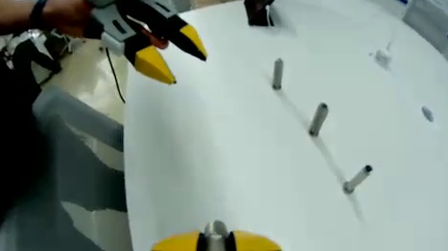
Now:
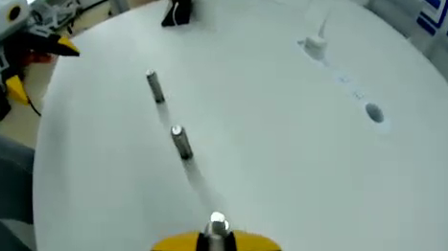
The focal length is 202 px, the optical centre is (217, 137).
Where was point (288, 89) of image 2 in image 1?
[372, 91]
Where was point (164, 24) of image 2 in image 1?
[251, 23]
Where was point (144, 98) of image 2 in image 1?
[259, 84]
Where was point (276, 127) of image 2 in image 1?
[371, 119]
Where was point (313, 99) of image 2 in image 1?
[389, 100]
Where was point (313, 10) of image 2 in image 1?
[371, 25]
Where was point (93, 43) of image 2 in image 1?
hidden
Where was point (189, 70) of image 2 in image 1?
[294, 66]
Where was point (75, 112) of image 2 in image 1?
[177, 90]
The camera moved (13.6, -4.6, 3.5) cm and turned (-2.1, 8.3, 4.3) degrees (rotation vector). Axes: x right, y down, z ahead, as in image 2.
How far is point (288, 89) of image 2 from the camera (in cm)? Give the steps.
Match in image 1: (372, 91)
Lens distortion: too large to triangulate
Estimated depth ≈ 30.0 cm
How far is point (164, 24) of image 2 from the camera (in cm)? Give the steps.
Match in image 1: (251, 23)
Lens distortion: too large to triangulate
Estimated depth ≈ 43.7 cm
